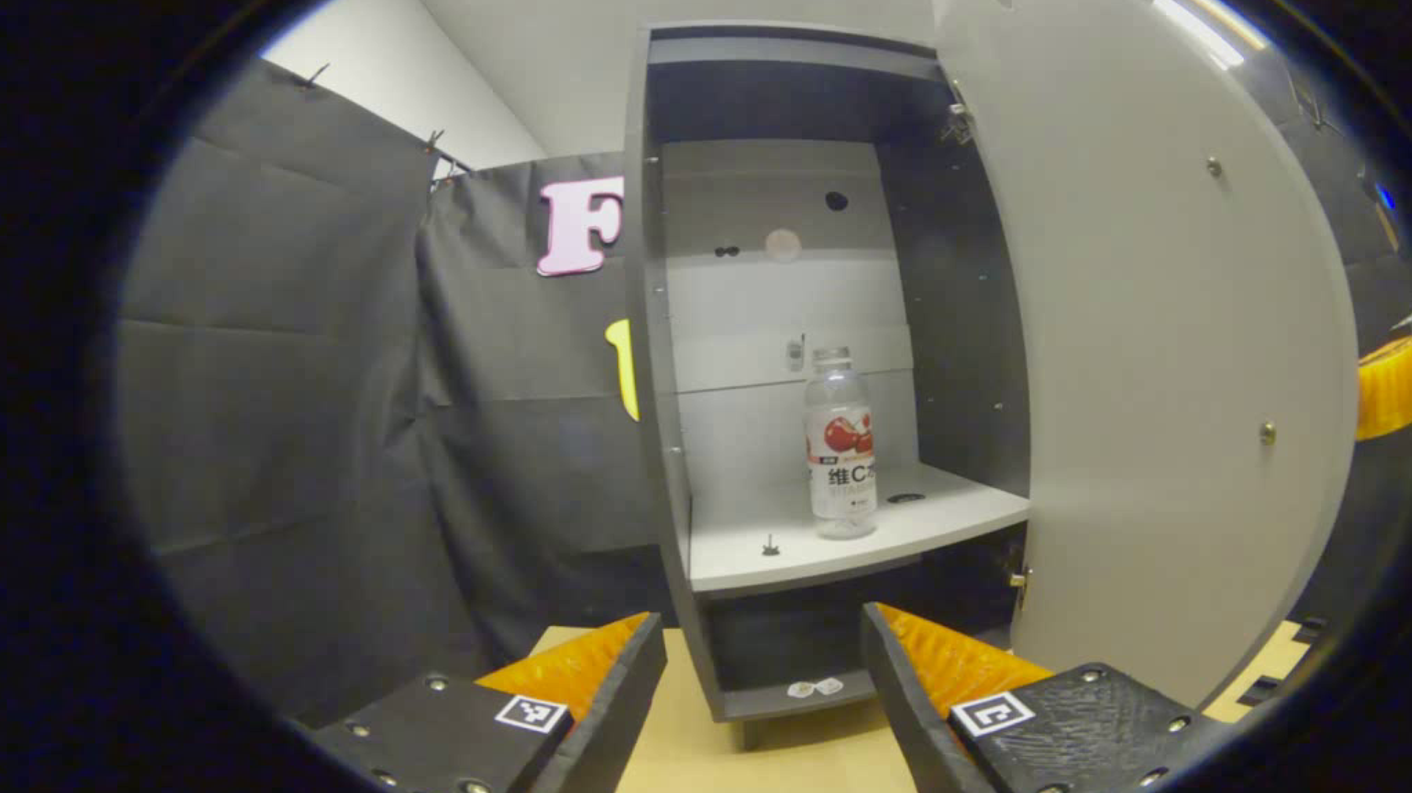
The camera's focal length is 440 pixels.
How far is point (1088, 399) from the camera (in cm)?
32.6
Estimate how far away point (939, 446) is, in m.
0.620
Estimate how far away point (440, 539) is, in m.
0.804
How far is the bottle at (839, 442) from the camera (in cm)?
42.7
